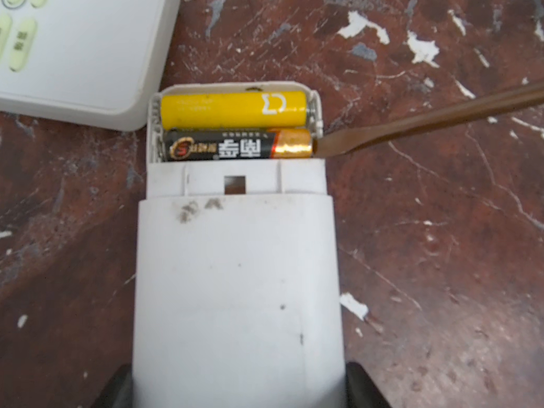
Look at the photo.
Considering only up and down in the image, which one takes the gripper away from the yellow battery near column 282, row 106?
Down.
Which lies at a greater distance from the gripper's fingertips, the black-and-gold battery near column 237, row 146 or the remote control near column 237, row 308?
The black-and-gold battery.
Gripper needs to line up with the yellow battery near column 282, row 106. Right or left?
Right.
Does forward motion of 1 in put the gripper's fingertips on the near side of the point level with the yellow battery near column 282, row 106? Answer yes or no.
Yes.
